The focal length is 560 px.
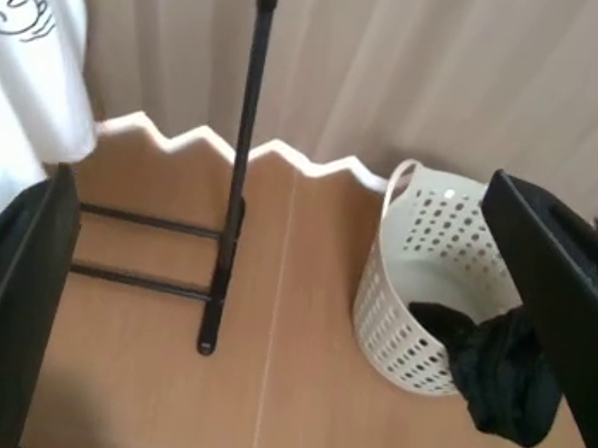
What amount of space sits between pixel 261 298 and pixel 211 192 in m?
0.314

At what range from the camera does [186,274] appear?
4.242 ft

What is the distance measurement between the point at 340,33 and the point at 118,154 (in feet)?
2.127

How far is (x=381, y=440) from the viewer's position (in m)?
1.199

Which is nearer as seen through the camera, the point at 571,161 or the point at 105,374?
the point at 105,374

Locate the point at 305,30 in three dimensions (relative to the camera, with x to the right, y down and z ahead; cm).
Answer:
(1.2, -41.4, 119.7)

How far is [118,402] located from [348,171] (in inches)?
32.71

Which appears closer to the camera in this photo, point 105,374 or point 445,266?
point 105,374

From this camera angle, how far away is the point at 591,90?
1230 millimetres

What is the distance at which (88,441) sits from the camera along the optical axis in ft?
3.520

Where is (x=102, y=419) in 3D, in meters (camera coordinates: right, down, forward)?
(-0.398, 0.395, 1.102)

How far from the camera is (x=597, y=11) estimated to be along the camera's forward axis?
1.070m

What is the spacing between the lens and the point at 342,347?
1.286 metres

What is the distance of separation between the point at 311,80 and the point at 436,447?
847 mm

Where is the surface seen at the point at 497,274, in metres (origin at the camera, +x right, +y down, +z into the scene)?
(0.433, 0.112, 1.295)

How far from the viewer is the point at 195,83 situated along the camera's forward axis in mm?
1332

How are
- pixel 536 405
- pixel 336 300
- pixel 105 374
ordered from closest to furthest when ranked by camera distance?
pixel 536 405, pixel 105 374, pixel 336 300

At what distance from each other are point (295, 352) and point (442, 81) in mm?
669

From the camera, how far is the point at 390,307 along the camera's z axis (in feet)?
3.414

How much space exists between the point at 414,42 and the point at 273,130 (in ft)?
1.446

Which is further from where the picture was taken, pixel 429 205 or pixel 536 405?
pixel 429 205

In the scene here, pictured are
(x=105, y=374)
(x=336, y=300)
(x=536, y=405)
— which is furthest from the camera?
(x=336, y=300)

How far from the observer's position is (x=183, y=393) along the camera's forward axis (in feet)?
3.812
